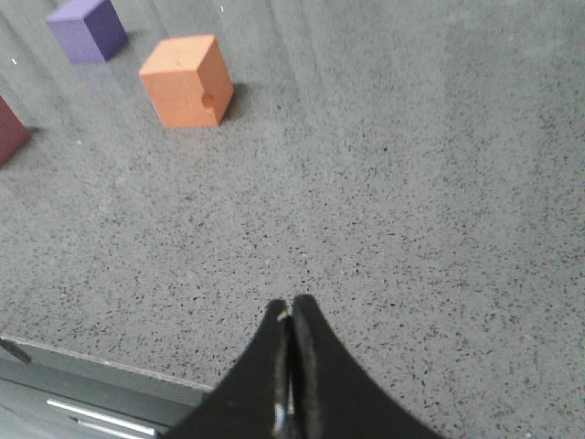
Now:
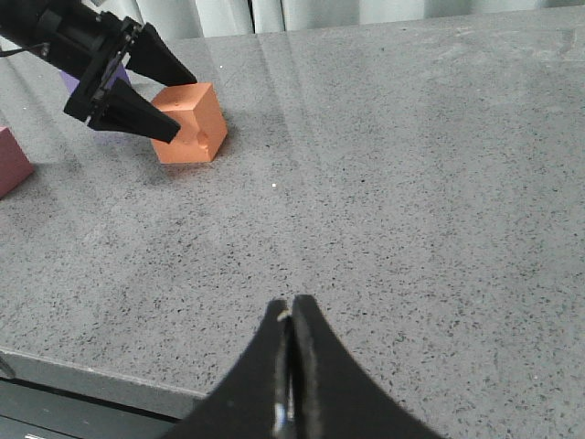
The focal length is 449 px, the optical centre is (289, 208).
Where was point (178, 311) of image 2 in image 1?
[194, 299]
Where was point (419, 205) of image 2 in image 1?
[448, 178]
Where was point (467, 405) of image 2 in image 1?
[506, 409]
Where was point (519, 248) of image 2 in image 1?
[560, 230]
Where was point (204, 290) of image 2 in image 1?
[220, 276]
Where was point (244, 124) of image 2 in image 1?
[252, 81]
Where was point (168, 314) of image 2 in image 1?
[184, 302]
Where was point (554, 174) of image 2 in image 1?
out of view
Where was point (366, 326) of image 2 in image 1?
[394, 318]
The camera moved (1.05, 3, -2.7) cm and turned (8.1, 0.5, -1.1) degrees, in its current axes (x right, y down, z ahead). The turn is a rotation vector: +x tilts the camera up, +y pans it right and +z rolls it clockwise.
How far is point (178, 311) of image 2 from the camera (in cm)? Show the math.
In image 1: (194, 299)
Lens distortion: small
Without the rotation = (194, 299) rotated by (-8.1, -0.5, 1.1) degrees = (184, 366)
Disparity in y = 366 − 311 = 55 px
Pixels from centre = 366 − 208 = 158 px
Depth = (focal length × move down − pixels from centre × move ahead) / disparity = (449 × 3 − 158 × (-2.7)) / 55 = (1347 − (-426.6)) / 55 = 1773.6 / 55 = 32.2 cm
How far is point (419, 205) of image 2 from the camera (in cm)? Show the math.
In image 1: (448, 178)
Lens distortion: small
Without the rotation = (448, 178) rotated by (-8.1, -0.5, 1.1) degrees = (444, 245)
Disparity in y = 245 − 205 = 40 px
Pixels from centre = 245 − 208 = 37 px
Depth = (focal length × move down − pixels from centre × move ahead) / disparity = (449 × 3 − 37 × (-2.7)) / 40 = (1347 − (-99.9)) / 40 = 1446.9 / 40 = 36.2 cm
